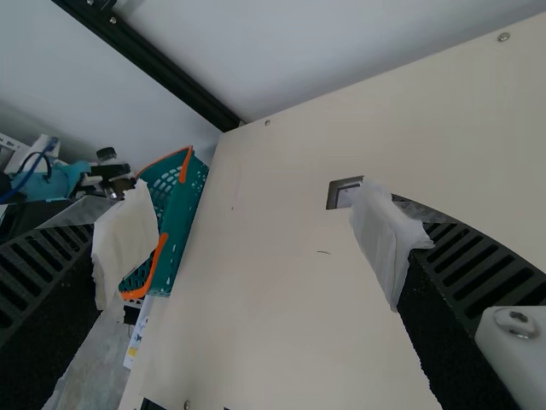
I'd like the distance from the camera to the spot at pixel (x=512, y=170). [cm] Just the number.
37.6
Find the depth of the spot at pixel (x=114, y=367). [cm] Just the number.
217.8
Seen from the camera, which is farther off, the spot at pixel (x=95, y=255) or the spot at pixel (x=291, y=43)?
spot at pixel (x=291, y=43)
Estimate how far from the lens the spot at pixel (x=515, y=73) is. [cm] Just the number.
41.8
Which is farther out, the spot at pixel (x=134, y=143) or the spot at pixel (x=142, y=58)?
spot at pixel (x=134, y=143)
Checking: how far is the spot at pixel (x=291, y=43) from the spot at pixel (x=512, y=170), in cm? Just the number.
43.3
